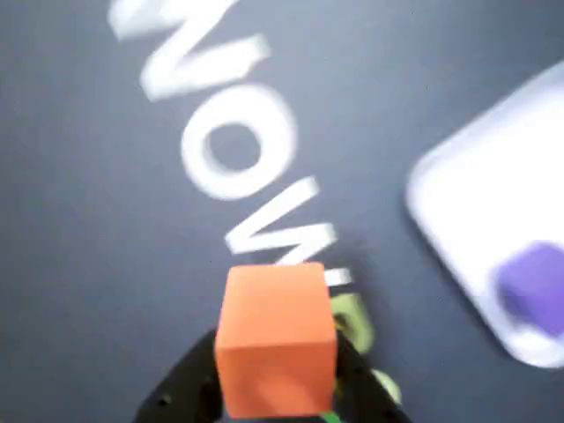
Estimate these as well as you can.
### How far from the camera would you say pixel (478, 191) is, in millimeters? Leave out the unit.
137

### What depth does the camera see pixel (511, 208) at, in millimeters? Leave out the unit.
138

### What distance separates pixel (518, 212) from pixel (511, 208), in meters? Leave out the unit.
0.004

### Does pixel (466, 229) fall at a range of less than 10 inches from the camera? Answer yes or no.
Yes.

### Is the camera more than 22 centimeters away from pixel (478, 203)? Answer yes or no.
No.

